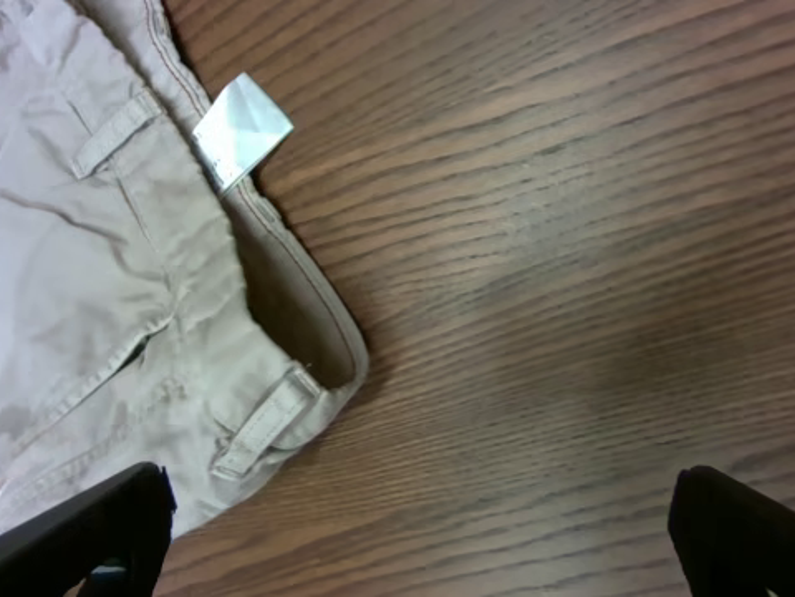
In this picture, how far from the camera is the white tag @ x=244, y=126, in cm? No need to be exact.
About 25 centimeters from the camera.

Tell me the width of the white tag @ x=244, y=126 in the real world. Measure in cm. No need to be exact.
Maybe 4 centimeters.

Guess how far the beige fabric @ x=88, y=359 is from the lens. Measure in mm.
Approximately 268 millimeters.

